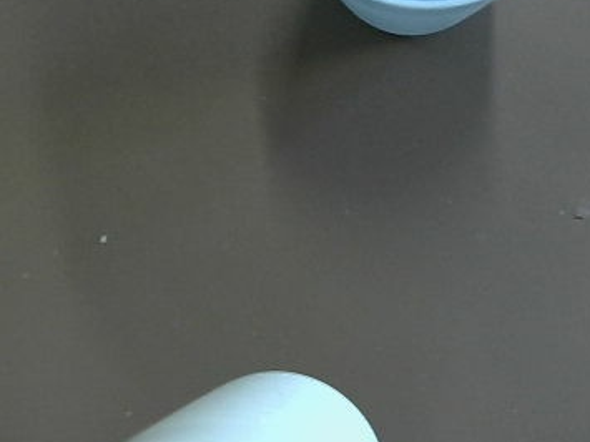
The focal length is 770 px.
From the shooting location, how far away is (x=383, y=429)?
0.264 m

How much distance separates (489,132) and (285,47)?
0.076 m

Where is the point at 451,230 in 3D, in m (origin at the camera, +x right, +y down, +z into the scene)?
(0.053, 0.003, 0.259)

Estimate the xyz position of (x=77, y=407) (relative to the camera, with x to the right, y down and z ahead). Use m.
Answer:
(-0.075, 0.065, 0.275)

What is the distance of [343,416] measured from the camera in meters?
0.237

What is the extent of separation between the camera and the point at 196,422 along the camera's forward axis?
0.210 m

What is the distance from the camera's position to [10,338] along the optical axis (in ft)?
0.909

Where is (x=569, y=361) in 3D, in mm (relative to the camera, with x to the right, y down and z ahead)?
(92, 47, 256)

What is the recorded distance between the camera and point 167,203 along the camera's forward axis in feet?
0.883

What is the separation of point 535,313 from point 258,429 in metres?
0.108

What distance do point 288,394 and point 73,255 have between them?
9.5 centimetres

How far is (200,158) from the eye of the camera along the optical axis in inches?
10.52

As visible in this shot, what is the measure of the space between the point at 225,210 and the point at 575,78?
127 mm

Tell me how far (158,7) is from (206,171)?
6.0 cm

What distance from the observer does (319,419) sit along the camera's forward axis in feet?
0.722

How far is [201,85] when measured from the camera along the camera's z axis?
0.266m

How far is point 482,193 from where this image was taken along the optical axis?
257 millimetres

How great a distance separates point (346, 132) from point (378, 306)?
6.0 cm
